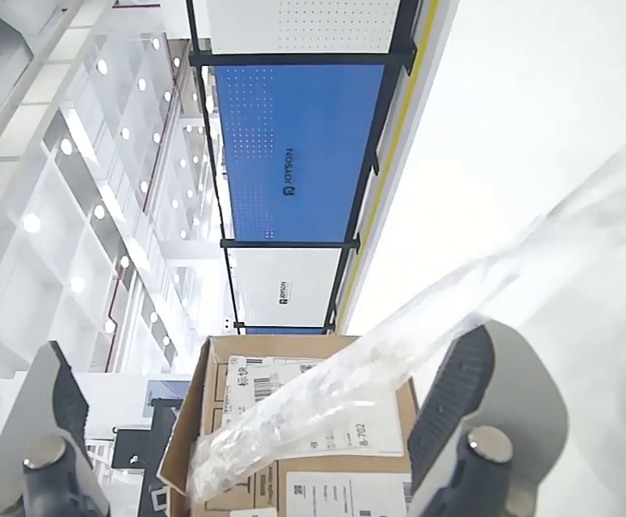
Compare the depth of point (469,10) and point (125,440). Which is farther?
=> point (125,440)
